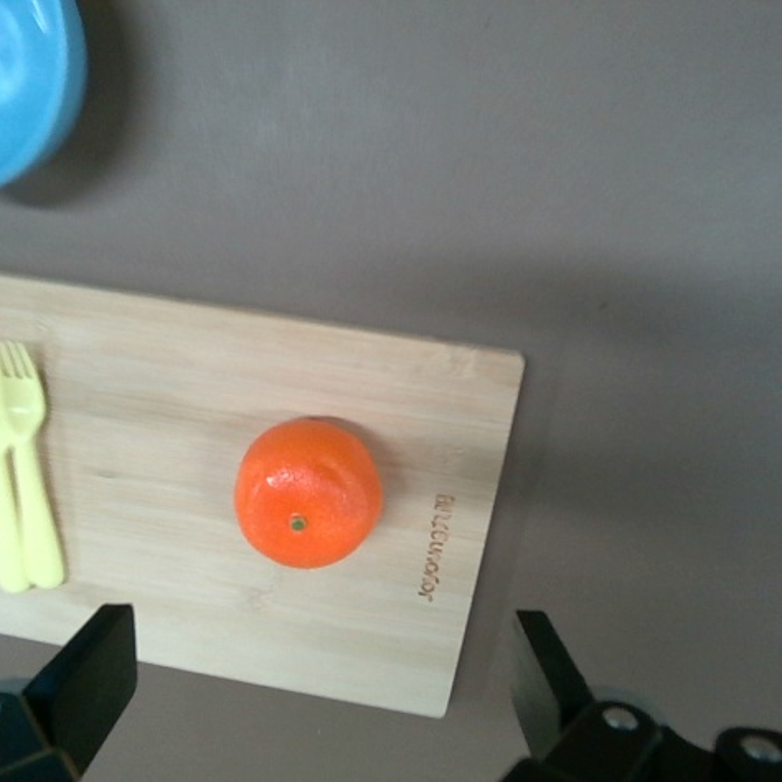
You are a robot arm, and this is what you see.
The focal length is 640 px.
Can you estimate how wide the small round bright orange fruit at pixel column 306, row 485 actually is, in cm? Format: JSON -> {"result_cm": 7.4}
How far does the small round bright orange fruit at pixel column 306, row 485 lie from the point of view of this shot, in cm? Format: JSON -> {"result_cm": 30.7}
